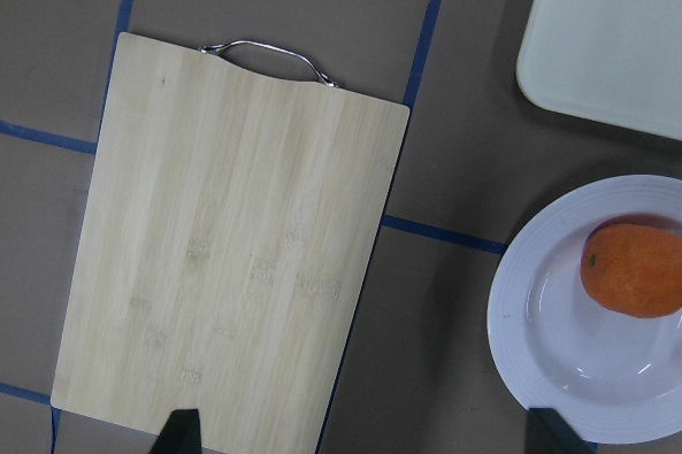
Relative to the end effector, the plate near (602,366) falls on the right.
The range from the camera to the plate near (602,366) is 45.3 cm.
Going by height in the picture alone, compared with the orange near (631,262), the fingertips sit lower.
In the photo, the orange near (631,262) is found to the right of the gripper.
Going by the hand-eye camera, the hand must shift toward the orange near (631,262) up.
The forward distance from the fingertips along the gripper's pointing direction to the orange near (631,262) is 22.4 cm.
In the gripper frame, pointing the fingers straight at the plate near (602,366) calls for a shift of 23.0 cm right and 8.9 cm down.
